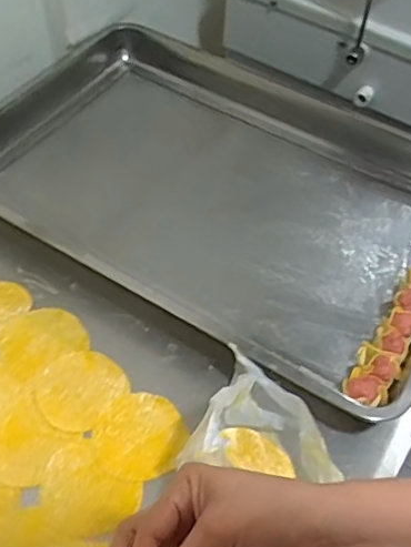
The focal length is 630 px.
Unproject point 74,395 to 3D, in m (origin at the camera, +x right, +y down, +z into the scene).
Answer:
(-0.123, 0.115, 0.589)

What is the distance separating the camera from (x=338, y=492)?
33.8 centimetres

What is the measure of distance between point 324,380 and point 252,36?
24.66 inches

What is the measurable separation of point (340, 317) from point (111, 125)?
412 millimetres

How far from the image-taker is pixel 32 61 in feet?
2.77

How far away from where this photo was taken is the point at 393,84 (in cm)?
91.4

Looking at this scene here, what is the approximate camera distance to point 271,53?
101.5cm

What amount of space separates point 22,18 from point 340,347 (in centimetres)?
57.8

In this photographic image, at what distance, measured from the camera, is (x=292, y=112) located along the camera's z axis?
84.1 centimetres

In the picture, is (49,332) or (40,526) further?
(49,332)

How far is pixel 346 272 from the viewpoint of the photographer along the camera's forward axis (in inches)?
27.79

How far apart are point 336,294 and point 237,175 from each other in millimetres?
209

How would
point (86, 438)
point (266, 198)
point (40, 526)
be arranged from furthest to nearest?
point (266, 198) → point (86, 438) → point (40, 526)

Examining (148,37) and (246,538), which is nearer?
(246,538)

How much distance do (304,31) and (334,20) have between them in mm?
55

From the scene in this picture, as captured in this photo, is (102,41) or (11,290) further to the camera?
(102,41)

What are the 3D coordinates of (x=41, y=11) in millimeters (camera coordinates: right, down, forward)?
(-215, -344, 822)

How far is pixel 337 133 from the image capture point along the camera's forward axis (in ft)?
2.69

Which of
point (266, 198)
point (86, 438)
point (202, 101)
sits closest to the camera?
point (86, 438)

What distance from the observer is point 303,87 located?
3.378ft

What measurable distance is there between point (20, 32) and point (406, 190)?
0.54 meters

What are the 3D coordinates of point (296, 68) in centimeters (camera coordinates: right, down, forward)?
(14.6, -33.1, 100.5)

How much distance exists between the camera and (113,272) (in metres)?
0.63
